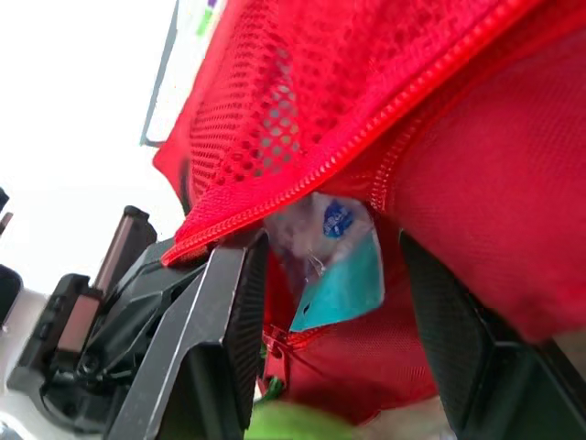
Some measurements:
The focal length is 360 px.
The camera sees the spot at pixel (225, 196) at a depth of 4 in.
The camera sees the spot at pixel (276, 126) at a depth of 4 in.
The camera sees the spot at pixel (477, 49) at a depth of 2 in.
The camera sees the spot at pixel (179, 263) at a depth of 4 in.
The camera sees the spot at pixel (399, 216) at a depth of 3 in.
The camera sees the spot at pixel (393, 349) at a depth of 4 in.
